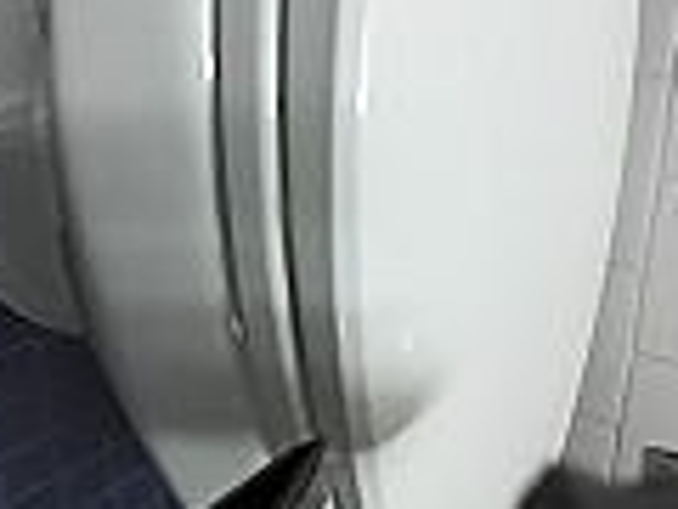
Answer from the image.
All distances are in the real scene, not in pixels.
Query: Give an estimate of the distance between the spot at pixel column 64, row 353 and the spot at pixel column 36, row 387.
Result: 4 centimeters
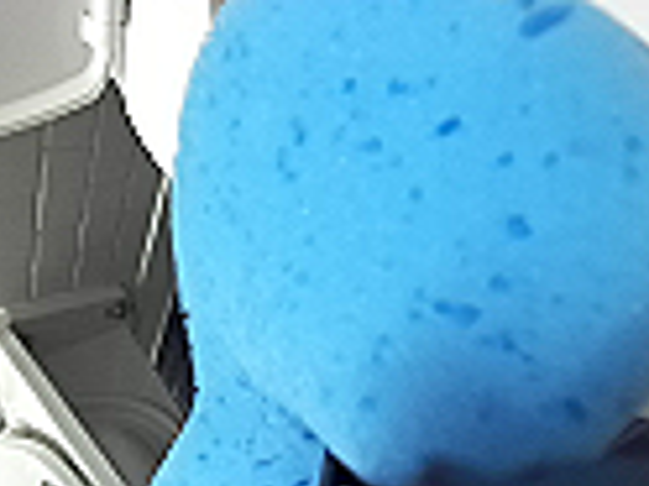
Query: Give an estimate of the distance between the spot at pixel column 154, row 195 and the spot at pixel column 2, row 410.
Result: 47 centimeters
